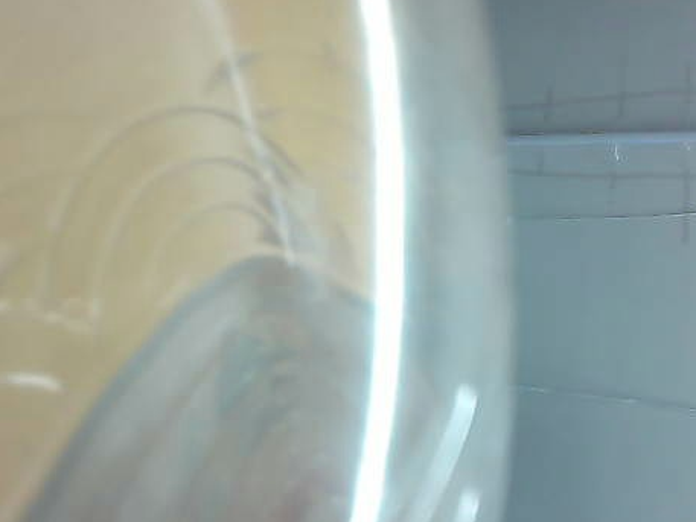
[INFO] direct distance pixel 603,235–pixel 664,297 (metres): 0.20
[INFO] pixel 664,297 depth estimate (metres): 1.66
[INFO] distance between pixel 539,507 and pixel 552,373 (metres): 0.34
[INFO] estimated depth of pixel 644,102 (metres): 1.68
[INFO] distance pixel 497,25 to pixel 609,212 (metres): 0.55
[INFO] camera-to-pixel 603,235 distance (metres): 1.71
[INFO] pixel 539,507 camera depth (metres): 1.75
